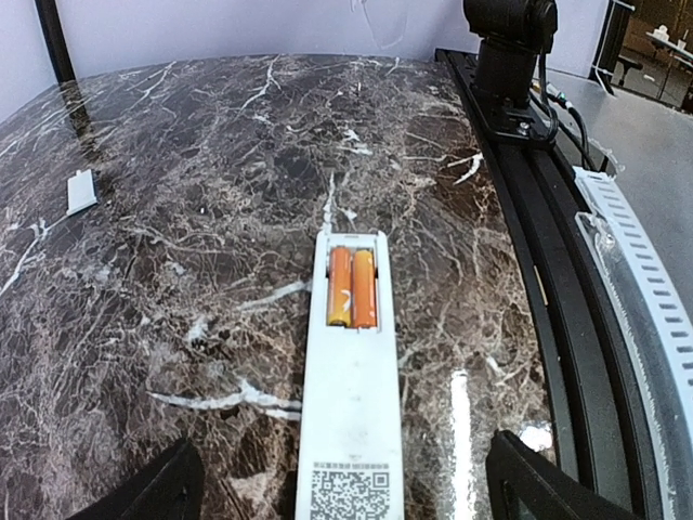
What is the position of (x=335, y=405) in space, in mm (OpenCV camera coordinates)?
(-1, 52, 126)

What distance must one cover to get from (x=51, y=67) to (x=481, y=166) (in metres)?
0.805

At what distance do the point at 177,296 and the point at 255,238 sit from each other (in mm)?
57

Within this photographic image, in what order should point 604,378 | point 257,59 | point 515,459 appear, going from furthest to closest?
1. point 257,59
2. point 604,378
3. point 515,459

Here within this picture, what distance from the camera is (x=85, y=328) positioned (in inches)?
6.59

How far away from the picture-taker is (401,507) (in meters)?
0.101

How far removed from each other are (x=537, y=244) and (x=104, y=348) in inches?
10.13

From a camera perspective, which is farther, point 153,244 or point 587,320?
point 153,244

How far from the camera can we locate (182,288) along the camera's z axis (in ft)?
0.616

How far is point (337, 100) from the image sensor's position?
1.150ft

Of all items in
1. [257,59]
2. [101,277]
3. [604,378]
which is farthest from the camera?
[257,59]

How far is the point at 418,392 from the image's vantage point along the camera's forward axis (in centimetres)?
15.0

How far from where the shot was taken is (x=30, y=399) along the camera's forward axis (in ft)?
0.447

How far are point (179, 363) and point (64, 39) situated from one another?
77.7cm

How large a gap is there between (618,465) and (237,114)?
389 mm

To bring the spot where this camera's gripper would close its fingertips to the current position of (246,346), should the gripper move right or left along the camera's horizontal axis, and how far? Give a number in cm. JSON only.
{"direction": "left", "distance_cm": 4.5}

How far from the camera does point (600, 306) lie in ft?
0.582

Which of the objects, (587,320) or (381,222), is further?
(381,222)

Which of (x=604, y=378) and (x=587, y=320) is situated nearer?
(x=604, y=378)

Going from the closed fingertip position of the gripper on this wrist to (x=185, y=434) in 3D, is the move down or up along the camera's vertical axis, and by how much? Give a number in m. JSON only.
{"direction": "down", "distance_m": 0.018}

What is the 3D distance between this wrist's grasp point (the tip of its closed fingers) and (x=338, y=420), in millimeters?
30

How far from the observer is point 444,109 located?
341 mm

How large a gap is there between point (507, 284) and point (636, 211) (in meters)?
0.168

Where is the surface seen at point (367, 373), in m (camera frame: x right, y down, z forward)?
(0.011, 0.042, 0.135)

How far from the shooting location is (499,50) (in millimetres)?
301

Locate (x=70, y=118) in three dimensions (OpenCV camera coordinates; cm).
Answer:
(-34.6, -18.5, 37.1)

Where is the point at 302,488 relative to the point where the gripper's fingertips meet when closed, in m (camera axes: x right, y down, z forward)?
(-0.014, 0.020, 0.013)
